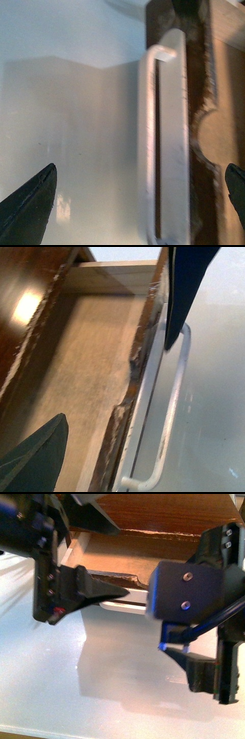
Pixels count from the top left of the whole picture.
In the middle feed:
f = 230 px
In camera coordinates, the drawer located at (84, 376) has a depth of 266 millimetres.
Of point (41, 429) and point (229, 393), the camera is closer to point (41, 429).
In this image, point (108, 330) is behind point (17, 384) by roughly 62 millimetres.
